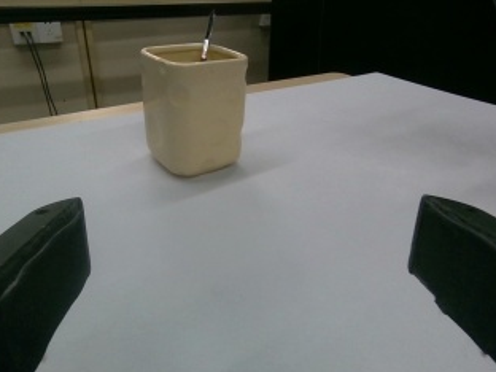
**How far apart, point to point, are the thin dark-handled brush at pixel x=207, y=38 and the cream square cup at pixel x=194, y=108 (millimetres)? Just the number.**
98

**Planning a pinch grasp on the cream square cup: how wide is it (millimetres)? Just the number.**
96

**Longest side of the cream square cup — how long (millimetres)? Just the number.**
137

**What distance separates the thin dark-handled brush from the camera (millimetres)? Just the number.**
346

